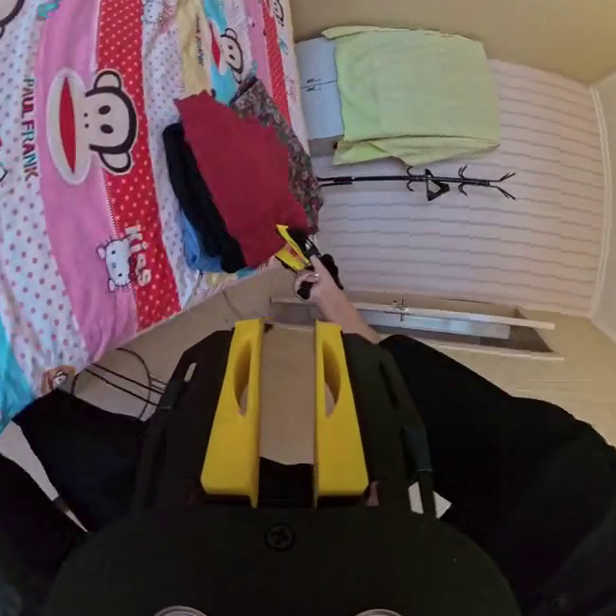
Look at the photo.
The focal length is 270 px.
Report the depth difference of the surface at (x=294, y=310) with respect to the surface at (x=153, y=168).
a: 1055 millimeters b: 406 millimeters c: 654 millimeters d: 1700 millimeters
d

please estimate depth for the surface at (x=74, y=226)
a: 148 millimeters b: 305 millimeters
b

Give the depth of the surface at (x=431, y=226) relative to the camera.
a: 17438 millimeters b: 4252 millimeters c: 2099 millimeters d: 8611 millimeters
c

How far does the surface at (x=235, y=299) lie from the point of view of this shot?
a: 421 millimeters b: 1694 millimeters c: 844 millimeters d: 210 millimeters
b

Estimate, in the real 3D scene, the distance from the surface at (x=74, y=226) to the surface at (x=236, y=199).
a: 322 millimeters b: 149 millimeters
a

